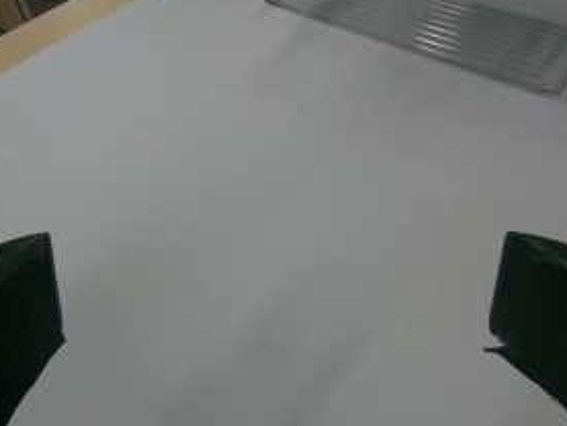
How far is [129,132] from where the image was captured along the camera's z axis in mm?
302

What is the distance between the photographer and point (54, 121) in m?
0.307

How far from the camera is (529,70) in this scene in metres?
0.348

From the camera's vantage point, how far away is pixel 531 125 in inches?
12.30

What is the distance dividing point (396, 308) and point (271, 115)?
159 mm

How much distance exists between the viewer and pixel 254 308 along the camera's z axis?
22.4 cm

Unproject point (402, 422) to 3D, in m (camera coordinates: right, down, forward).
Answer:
(0.050, 0.089, 0.194)

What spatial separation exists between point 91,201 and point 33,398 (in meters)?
0.116

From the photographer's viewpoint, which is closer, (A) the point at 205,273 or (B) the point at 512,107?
(A) the point at 205,273

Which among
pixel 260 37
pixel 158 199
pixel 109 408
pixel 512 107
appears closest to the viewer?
pixel 109 408

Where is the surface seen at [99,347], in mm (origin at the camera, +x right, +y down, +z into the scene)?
(-90, 65, 207)

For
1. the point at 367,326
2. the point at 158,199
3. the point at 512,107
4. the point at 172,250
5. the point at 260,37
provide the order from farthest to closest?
the point at 260,37, the point at 512,107, the point at 158,199, the point at 172,250, the point at 367,326

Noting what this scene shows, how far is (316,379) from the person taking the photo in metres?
0.203

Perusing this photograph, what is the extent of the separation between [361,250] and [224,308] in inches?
3.18

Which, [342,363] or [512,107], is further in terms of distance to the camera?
[512,107]

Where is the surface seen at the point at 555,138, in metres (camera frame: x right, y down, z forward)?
(0.175, -0.048, 0.305)

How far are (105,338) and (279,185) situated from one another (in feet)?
0.434

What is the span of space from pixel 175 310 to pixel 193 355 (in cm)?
2.6

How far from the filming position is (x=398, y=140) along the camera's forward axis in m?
0.302

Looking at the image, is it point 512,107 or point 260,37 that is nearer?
point 512,107

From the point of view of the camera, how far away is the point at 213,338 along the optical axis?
0.212 metres

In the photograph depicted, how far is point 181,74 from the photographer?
0.343m

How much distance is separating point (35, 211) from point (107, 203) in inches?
1.73
